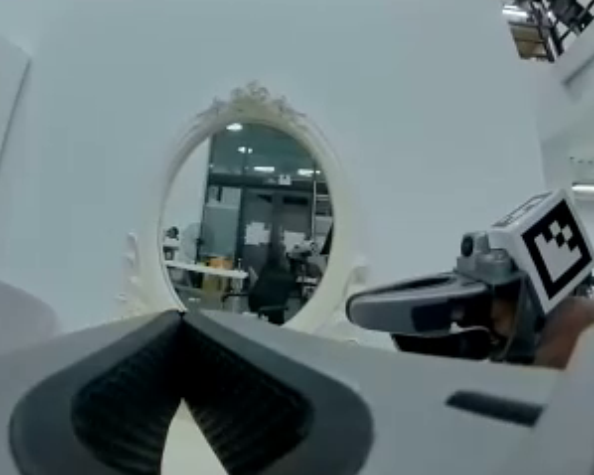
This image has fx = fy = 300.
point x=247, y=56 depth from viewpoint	31.8 inches
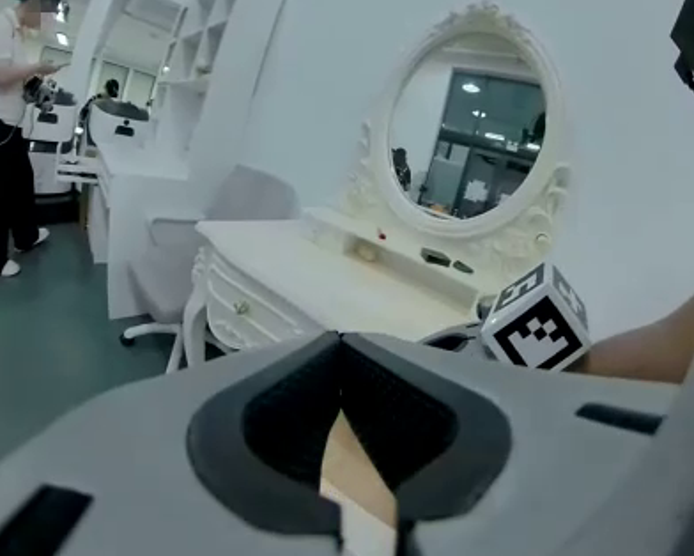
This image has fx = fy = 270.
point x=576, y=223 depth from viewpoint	21.9 inches
